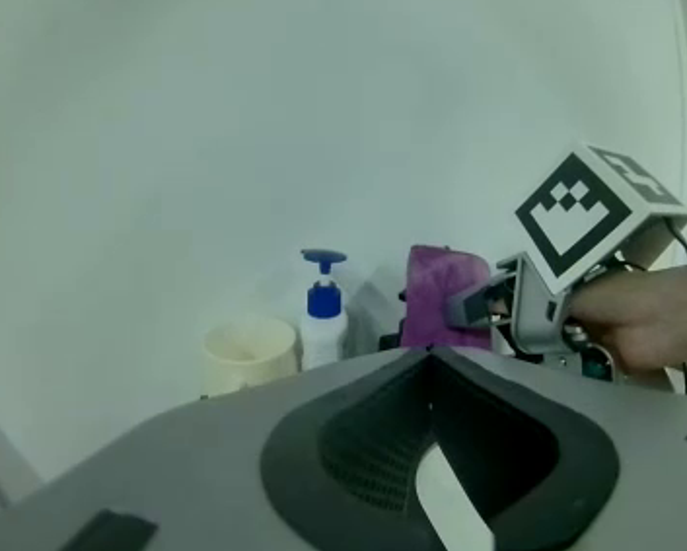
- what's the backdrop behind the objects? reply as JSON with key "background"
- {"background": "plain pale wall"}
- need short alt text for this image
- A gripper holds a purple item beside a pump bottle and a cream container.
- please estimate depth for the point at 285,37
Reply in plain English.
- About 23.5 centimetres from the camera.
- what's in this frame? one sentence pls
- A hand-held gripper with a marker cube on it is holding a purple cloth-like item near a white pump bottle and a cream cup-like container, against a plain pale wall.
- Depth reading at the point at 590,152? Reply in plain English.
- About 11.0 centimetres.
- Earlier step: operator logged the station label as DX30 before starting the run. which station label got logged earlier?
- DX30
